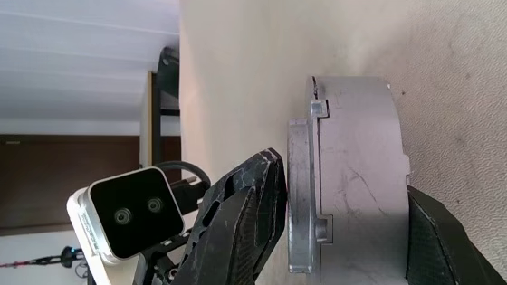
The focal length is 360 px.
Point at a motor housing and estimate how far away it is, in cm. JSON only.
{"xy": [362, 201], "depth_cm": 8.2}
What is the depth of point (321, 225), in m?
0.081
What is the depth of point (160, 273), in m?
0.168
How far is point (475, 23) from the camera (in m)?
0.117
